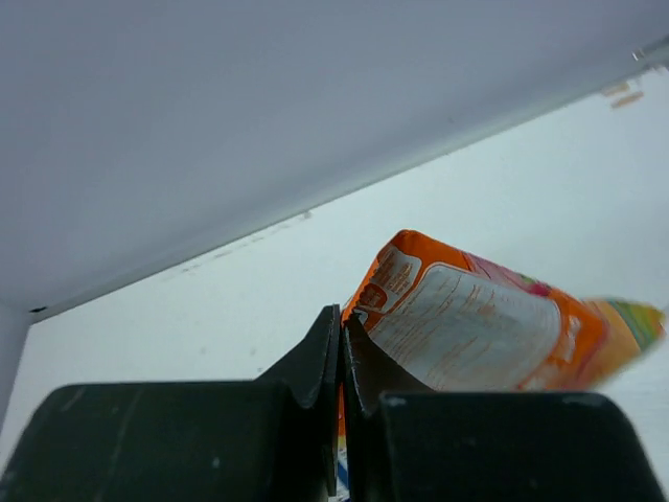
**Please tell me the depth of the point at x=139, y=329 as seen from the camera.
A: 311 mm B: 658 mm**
B

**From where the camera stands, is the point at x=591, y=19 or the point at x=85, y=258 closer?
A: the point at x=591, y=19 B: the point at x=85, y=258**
A

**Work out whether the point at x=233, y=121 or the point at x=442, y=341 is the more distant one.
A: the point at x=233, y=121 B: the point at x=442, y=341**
A

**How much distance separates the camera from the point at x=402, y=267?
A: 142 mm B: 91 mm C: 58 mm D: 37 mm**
A

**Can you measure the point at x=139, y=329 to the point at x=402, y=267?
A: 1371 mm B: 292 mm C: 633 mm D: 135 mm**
C

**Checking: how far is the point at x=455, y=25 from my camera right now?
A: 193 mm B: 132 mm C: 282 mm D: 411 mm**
D

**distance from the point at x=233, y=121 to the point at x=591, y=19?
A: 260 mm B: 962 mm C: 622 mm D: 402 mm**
D

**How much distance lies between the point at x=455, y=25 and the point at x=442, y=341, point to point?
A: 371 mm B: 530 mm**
A

